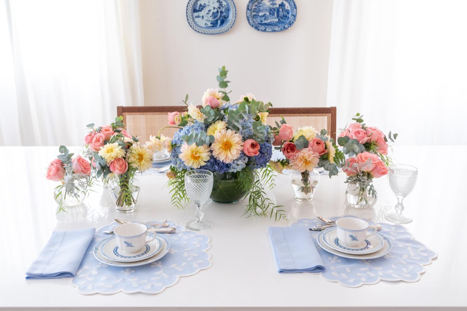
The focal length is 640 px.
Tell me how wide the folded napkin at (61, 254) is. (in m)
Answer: About 0.12 m across.
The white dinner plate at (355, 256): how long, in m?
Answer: Probably 0.20 m.
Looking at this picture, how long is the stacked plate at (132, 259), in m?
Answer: Probably 0.20 m.
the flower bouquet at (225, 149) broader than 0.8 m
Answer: No
